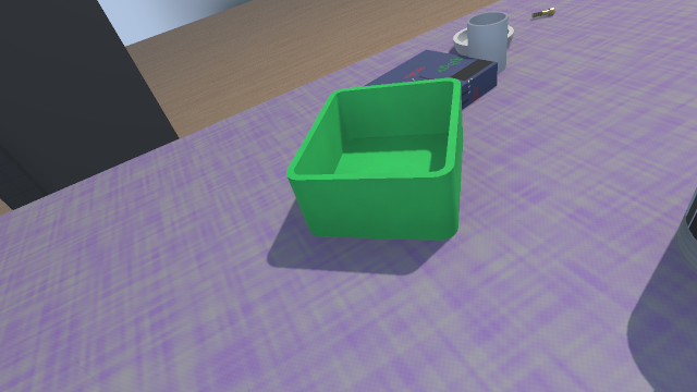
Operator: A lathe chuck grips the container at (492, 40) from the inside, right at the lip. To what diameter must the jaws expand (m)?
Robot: 0.030 meters
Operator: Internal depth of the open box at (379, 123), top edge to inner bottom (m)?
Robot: 0.042 meters
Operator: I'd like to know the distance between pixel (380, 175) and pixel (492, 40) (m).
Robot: 0.211 meters
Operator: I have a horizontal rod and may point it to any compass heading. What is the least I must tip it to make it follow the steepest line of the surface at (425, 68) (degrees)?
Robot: 0 deg
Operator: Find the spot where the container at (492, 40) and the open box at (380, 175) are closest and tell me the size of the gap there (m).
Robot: 0.097 meters
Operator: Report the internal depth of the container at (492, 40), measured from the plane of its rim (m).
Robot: 0.044 meters
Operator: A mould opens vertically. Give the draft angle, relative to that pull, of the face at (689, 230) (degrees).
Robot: 1 deg
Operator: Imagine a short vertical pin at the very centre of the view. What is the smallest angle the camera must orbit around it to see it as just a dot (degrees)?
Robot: 51 deg
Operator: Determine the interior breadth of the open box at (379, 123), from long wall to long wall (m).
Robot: 0.086 meters
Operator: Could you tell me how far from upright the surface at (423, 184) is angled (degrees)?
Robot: 0 deg
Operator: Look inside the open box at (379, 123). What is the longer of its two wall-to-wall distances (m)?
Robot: 0.101 meters
